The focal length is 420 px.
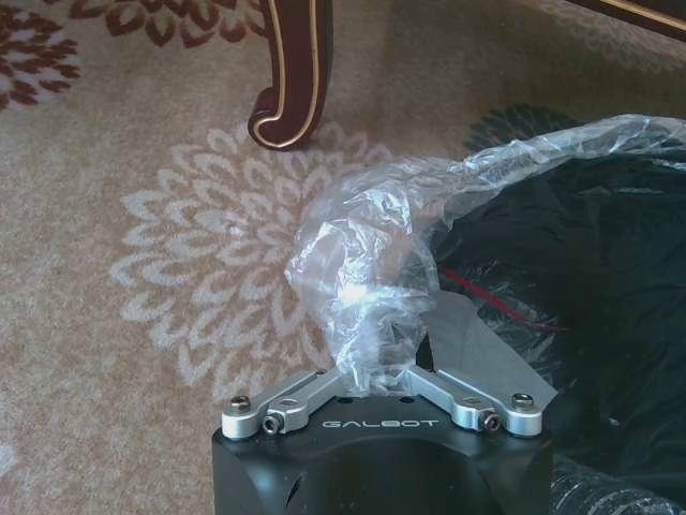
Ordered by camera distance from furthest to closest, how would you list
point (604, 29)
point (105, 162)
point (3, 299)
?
1. point (604, 29)
2. point (105, 162)
3. point (3, 299)

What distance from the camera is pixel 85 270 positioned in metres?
0.47

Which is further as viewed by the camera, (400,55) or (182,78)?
(400,55)

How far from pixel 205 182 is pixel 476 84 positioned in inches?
21.77

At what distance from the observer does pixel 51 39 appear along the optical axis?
617 mm

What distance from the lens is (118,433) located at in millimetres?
411

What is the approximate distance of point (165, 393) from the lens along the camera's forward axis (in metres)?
0.44

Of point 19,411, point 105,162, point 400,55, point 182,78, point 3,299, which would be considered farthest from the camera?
point 400,55

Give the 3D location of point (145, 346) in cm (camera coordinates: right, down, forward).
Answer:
(-21.6, 8.9, 45.4)

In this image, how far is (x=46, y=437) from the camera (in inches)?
15.62

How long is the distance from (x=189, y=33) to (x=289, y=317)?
0.51m

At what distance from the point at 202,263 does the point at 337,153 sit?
0.872ft

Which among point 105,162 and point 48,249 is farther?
point 105,162

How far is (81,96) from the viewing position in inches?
22.93

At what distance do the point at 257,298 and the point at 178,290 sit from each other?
0.300ft

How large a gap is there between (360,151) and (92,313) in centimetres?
42.6

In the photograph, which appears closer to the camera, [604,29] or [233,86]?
[233,86]

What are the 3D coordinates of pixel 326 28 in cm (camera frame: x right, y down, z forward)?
(-2.1, -26.1, 46.4)

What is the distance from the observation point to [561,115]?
822mm

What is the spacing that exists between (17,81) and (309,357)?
54.7 cm

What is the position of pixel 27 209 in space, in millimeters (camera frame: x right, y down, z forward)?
(-374, -64, 492)

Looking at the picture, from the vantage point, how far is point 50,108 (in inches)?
22.12

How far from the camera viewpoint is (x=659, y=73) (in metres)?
0.99
